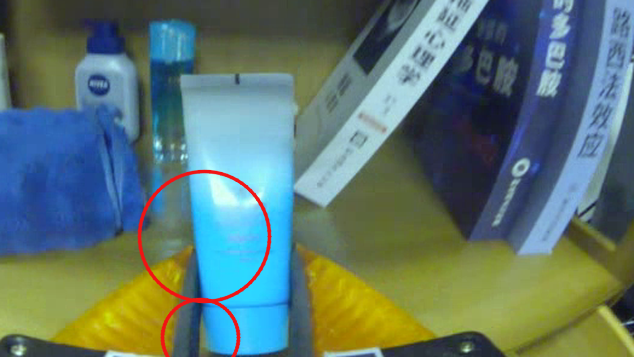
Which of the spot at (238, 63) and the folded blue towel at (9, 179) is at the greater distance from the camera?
the spot at (238, 63)
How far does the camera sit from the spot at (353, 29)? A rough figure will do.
40 cm
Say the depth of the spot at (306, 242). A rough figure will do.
26 cm
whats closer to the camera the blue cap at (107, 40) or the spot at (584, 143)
the spot at (584, 143)
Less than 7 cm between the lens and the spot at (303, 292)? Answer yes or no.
no
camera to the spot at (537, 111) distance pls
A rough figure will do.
22 cm
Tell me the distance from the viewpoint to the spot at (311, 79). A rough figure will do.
42 cm
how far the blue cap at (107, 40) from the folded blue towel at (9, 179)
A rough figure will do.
19 cm
